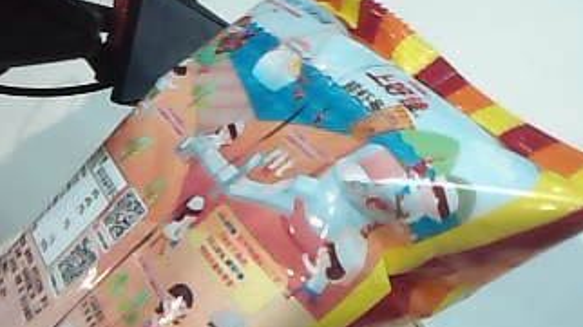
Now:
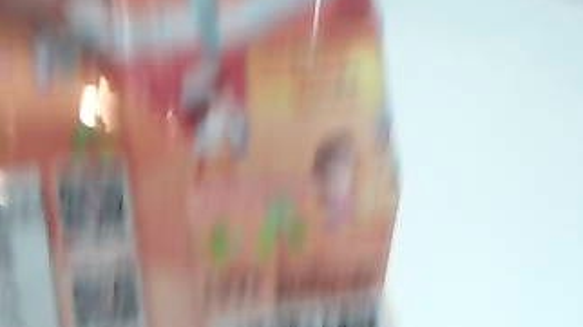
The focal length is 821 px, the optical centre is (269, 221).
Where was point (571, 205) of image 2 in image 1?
out of view
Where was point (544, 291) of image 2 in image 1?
out of view
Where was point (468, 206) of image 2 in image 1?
out of view
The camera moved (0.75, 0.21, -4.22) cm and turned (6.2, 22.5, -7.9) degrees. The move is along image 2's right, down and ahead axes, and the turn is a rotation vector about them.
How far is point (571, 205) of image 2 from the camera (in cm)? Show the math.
Match in image 1: out of view, so can't triangulate
Depth by eye ≈ 38.7 cm
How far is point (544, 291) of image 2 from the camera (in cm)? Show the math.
Match in image 1: out of view, so can't triangulate
Depth by eye ≈ 36.0 cm
